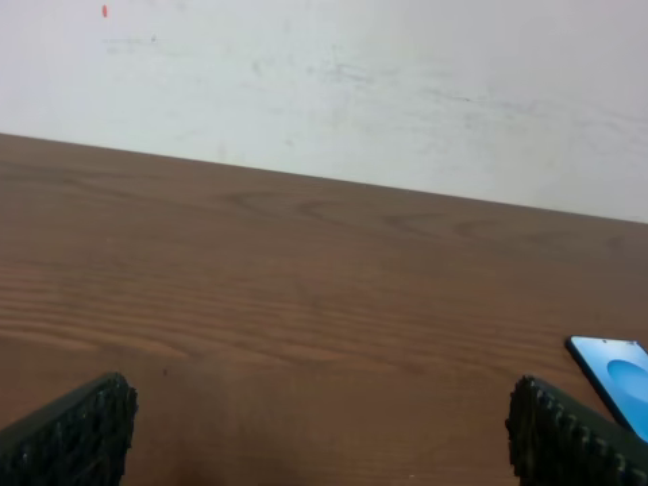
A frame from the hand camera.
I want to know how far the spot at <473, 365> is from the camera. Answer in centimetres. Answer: 35.5
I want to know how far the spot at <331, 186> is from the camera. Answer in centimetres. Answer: 59.9
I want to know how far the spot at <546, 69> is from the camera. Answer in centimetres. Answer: 57.0
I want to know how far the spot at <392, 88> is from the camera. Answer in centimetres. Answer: 56.3
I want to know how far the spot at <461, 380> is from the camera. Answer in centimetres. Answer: 33.8
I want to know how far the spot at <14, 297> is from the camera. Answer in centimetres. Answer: 32.4
